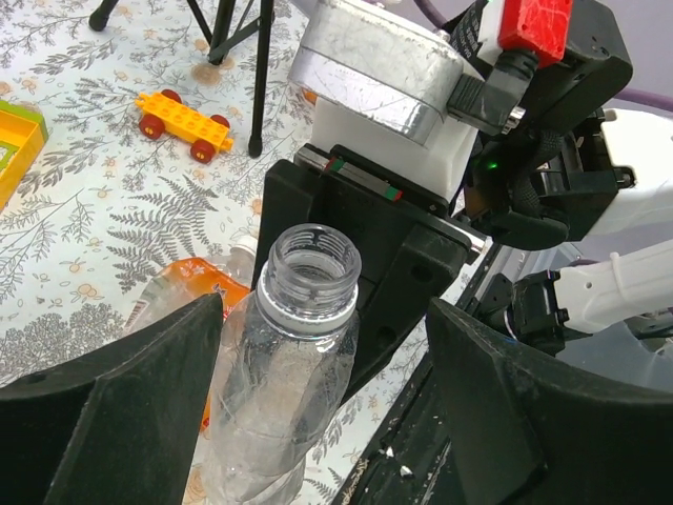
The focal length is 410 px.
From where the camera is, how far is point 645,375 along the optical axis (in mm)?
678

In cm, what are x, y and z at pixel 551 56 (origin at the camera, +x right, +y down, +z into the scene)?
(5.7, -5.1, 10.4)

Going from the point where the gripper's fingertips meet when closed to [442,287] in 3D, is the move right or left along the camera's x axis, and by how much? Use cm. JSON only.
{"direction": "right", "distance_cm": 4.1}

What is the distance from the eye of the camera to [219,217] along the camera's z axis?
1.599 ft

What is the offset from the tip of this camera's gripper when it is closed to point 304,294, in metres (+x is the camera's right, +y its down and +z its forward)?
(-0.005, -0.007, -0.031)

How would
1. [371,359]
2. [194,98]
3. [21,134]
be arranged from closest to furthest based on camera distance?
1. [371,359]
2. [21,134]
3. [194,98]

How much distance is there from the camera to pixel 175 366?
103 mm

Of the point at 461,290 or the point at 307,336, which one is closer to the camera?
the point at 307,336

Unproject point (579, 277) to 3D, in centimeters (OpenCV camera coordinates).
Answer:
(26.5, 2.2, 43.0)

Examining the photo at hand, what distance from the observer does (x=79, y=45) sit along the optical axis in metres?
0.504

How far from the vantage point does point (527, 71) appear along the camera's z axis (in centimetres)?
10.1

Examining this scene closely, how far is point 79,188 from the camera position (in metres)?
0.436

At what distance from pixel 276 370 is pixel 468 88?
96 mm

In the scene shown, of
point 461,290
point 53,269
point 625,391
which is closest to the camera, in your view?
point 625,391

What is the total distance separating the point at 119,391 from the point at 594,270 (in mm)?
462

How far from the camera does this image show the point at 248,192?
0.517 meters

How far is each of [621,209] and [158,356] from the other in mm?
256

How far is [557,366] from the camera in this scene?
8.6 cm

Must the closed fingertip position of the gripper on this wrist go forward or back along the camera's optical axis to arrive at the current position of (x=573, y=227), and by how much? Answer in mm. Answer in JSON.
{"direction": "forward", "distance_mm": 100}

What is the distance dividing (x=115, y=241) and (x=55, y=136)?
14.1cm

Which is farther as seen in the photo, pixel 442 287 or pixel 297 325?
pixel 442 287

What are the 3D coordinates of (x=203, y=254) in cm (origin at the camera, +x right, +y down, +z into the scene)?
(-14.0, -0.3, 46.2)

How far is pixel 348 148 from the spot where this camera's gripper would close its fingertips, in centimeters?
6.0

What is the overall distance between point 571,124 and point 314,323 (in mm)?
162

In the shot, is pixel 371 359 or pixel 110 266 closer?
pixel 371 359

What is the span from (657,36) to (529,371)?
62.0 cm

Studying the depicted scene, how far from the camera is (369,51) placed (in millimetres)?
100
